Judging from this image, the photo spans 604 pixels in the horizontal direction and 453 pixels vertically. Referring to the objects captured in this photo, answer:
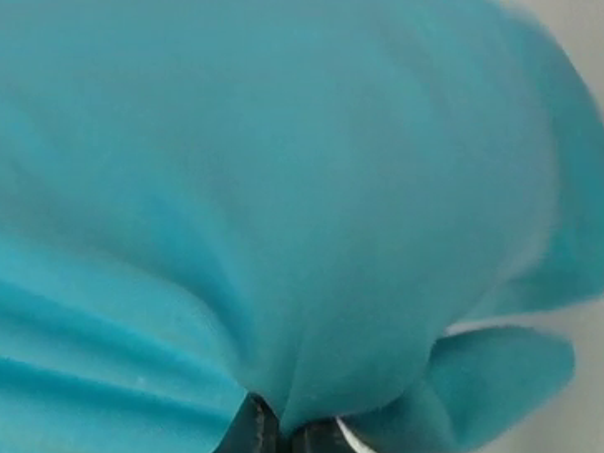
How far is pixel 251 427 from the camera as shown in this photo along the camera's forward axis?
4.20 inches

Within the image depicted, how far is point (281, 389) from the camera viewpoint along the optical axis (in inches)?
5.03

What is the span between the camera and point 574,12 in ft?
1.798

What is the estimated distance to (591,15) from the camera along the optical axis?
54.5 centimetres
